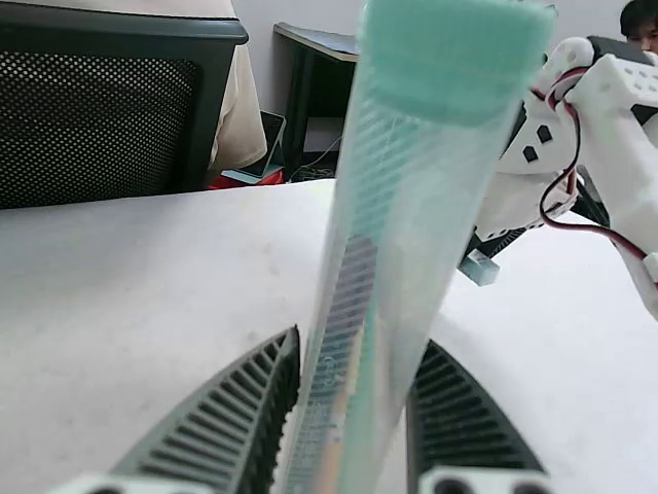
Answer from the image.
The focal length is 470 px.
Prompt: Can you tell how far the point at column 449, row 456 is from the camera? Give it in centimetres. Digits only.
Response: 8.8

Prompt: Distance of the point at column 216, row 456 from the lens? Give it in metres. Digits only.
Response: 0.089

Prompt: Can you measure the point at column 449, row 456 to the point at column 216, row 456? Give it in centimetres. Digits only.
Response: 4.4

